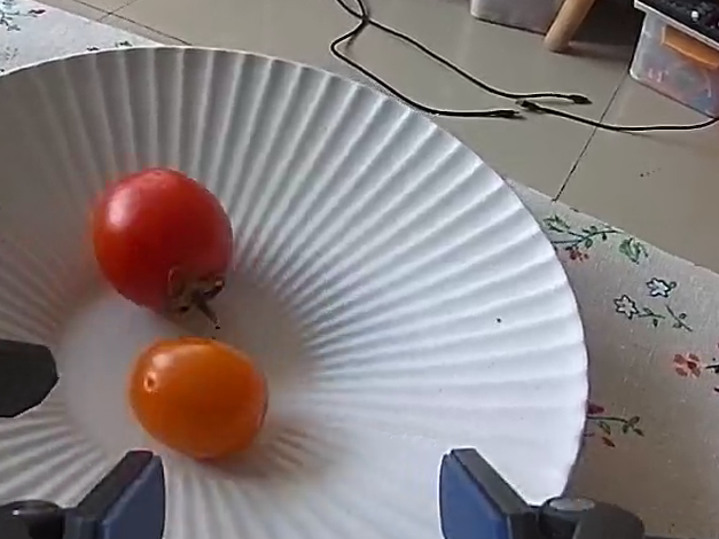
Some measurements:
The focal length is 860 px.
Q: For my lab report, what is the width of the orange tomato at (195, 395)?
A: 3.5 centimeters
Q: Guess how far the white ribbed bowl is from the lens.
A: 24.1 centimeters
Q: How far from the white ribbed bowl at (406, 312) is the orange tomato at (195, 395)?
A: 7.1 centimeters
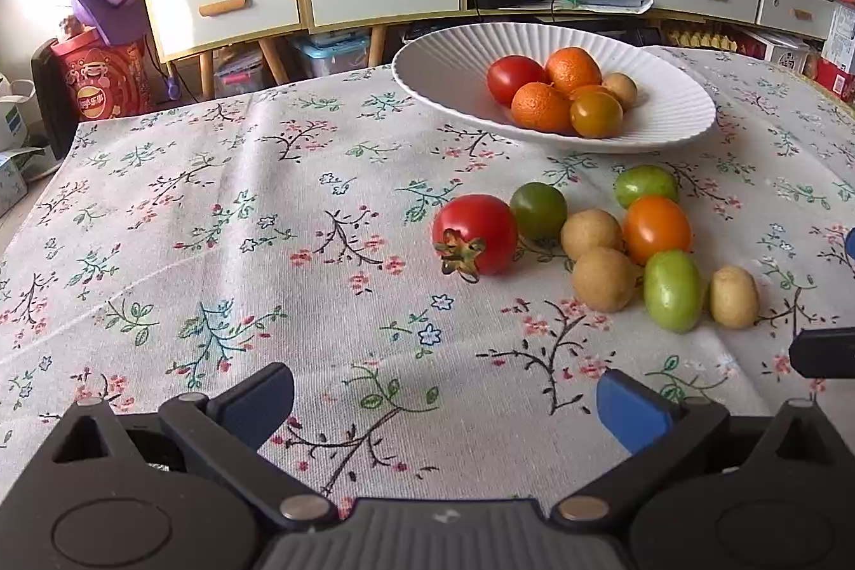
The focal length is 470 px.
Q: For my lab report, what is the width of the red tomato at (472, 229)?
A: 3.7 centimeters
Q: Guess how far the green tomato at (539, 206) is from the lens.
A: 21.1 centimeters
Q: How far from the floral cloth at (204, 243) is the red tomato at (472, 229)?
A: 14.2 centimeters
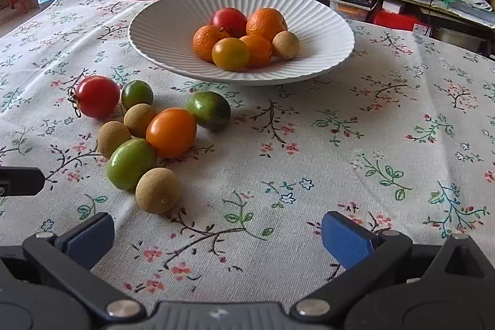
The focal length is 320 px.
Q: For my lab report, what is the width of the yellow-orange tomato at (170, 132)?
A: 3.3 centimeters
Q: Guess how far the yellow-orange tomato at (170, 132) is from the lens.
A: 20.5 centimeters
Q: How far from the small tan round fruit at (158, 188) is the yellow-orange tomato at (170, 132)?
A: 4.3 centimeters
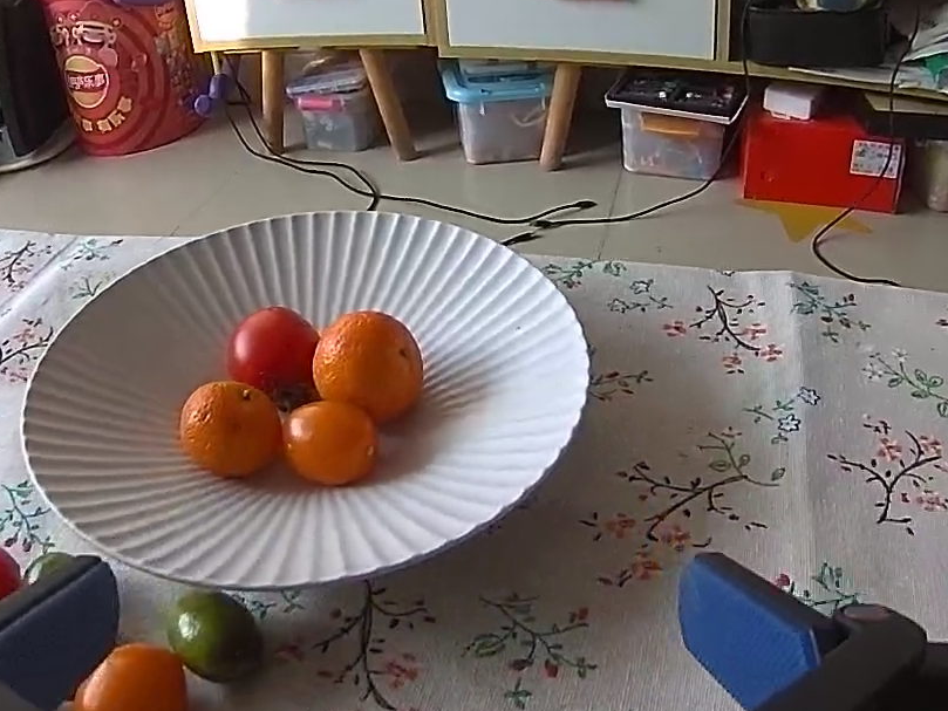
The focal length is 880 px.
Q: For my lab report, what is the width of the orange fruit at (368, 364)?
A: 4.1 centimeters
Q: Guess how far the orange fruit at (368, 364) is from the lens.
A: 31.4 centimeters
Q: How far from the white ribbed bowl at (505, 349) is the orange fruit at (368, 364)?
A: 5.5 centimeters
